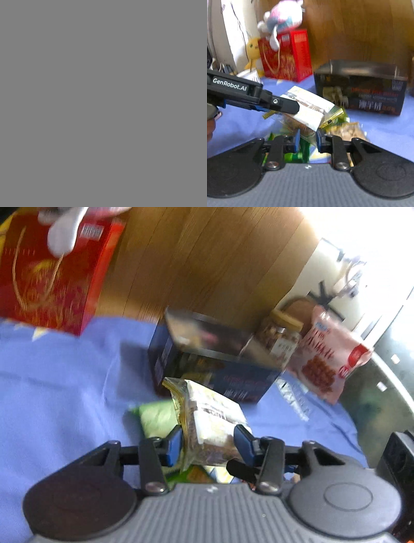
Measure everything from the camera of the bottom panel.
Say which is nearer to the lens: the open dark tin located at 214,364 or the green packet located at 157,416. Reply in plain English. Between the open dark tin located at 214,364 and the green packet located at 157,416, the one closer to the camera is the green packet.
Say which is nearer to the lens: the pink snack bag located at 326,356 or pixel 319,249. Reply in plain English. Between the pink snack bag located at 326,356 and pixel 319,249, the one closer to the camera is pixel 319,249.
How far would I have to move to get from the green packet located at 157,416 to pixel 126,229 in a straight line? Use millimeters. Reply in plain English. The segment joining the green packet located at 157,416 and pixel 126,229 has a length of 353 millimeters.
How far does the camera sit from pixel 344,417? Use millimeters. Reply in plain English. In this image, the depth of pixel 344,417 is roughly 518 millimeters.
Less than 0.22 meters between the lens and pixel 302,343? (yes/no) No
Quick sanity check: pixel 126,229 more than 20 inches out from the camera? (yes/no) No
